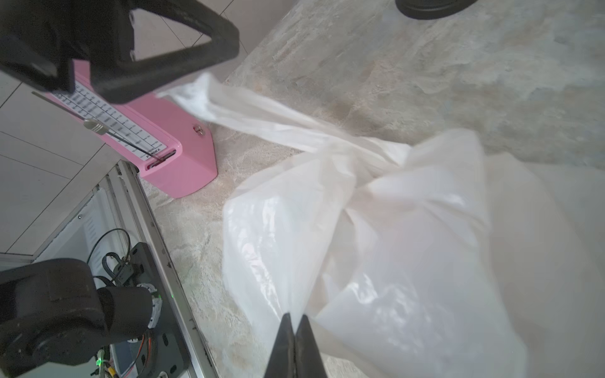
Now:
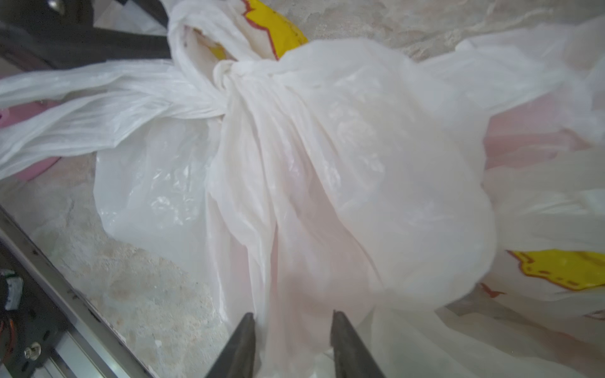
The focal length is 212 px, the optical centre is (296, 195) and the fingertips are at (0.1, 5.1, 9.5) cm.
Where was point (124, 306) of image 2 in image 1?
[240, 376]
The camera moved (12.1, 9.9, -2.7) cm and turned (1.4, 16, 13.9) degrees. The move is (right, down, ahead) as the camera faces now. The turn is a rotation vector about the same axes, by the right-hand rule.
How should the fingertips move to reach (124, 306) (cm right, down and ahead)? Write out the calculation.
Match in image 1: (240, 376)
Lens distortion: small
With the camera's turn undone = (240, 376) rotated by (-1.4, -16, -13.9) degrees = (222, 419)
Shift in y = 419 - 306 = 113 px
Pixels from centre = 419 - 195 = 224 px
Depth = (focal length * move down - pixels from centre * move ahead) / shift = (212 * 9.9 - 224 * (-2.7)) / 113 = (2098.8 - (-604.8)) / 113 = 2703.6 / 113 = 23.9 cm
Right of the camera ~ -19.4 cm
Down from the camera ~ 11.7 cm
From the fingertips = (right, down, depth) - fingertips = (-19.4, 11.7, 23.9) - (0.1, 5.1, 9.5) = (-19.5, 6.6, 14.4) cm
Between the fingers? no
